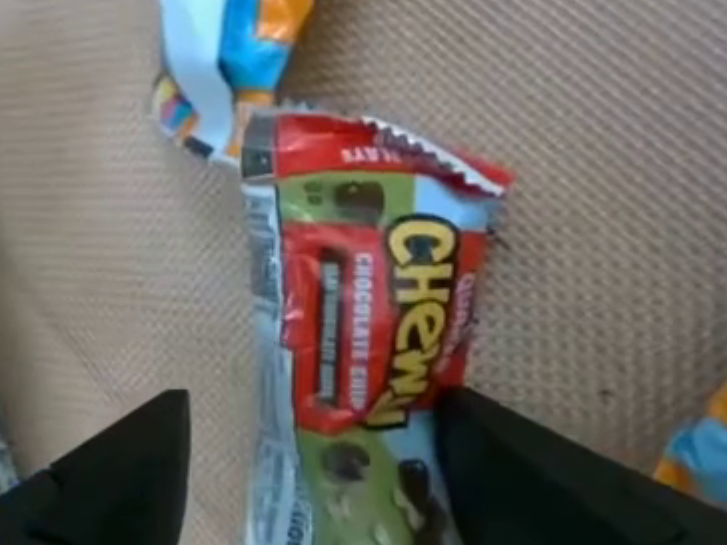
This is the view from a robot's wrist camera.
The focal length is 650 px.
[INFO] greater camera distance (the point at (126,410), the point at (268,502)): the point at (126,410)
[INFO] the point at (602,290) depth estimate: 0.108 meters
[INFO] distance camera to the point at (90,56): 0.135 meters
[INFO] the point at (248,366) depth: 0.124 meters
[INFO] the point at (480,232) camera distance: 0.103 meters
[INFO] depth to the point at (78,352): 0.136 meters
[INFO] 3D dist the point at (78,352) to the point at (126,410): 0.018 meters
